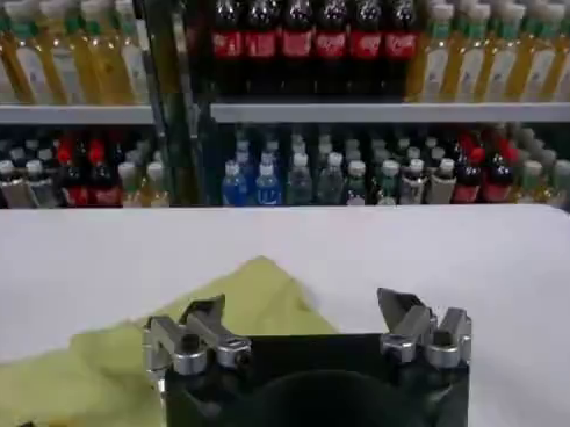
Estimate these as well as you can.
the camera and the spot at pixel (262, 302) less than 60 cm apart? yep
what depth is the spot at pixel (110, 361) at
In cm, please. Depth: 23.8 cm.
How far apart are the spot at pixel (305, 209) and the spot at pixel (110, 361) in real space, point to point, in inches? roughly 8.5 in
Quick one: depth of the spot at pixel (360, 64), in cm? I'd estimate 80.2 cm.
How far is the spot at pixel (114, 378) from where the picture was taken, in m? Somewhere near 0.229 m.
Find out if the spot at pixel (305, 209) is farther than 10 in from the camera yep
